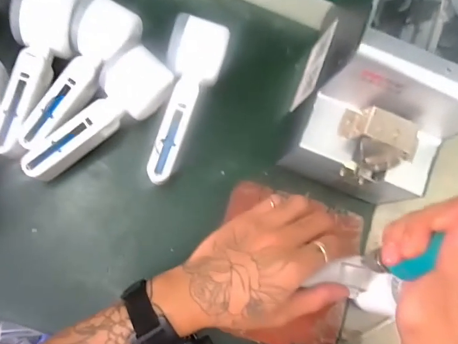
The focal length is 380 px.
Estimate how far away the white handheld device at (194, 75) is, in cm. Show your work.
Edges: (205, 19), (158, 185)
Physical size ≈ 17.2 cm
Size in the image = √((205 − 158)² + (185 − 19)²) = 173 px
Distance from the camera = focal length × physical size / size in the image = 380 × 17.2 / 173 = 37.8 cm
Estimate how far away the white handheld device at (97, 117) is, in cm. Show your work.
Edges: (21, 167), (165, 66)
Physical size ≈ 17.1 cm
Size in the image = √((165 − 21)² + (167 − 66)²) = 176 px
Distance from the camera = focal length × physical size / size in the image = 380 × 17.1 / 176 = 36.9 cm
